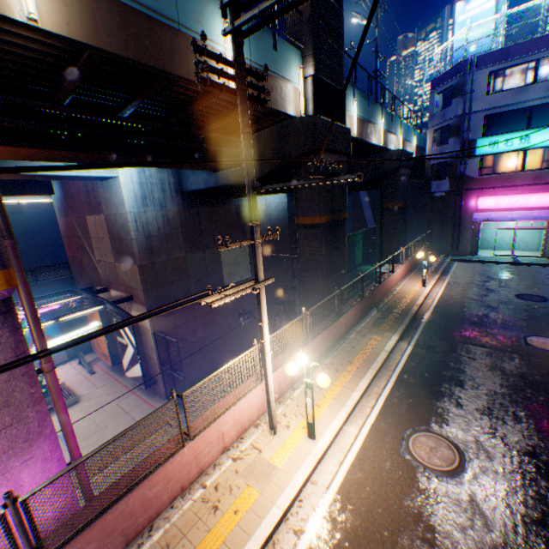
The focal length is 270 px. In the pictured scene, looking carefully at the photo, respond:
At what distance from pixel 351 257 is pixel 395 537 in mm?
42685

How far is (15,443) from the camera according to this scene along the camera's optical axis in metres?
4.88

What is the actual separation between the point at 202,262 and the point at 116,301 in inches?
228

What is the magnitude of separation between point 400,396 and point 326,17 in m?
15.0

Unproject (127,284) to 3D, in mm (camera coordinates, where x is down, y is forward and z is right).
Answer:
(622, 17312, -9278)

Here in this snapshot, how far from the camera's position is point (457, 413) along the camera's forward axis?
764cm

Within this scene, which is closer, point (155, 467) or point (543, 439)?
point (155, 467)

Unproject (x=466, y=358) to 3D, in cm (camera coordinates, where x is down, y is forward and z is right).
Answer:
(309, 1014, 708)

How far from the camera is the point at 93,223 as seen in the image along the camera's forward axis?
18.2 metres

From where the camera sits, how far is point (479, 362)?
983 centimetres

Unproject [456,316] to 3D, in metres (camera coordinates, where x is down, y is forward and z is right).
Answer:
(2.09, 13.48, 8.95)

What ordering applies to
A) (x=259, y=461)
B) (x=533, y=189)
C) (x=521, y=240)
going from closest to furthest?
(x=259, y=461) < (x=533, y=189) < (x=521, y=240)

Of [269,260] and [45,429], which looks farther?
[269,260]

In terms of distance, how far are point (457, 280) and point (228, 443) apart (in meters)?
18.8

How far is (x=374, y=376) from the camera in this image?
938cm

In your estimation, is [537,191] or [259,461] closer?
[259,461]

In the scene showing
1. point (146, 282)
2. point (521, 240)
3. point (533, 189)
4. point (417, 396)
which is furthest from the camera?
point (521, 240)

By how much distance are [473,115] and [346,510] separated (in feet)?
93.2

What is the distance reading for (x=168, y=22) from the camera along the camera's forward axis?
23.0 ft

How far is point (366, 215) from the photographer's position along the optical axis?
5669 cm

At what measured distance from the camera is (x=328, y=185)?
1295 centimetres

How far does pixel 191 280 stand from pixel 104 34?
14144 millimetres

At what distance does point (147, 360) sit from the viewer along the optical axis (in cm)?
1822
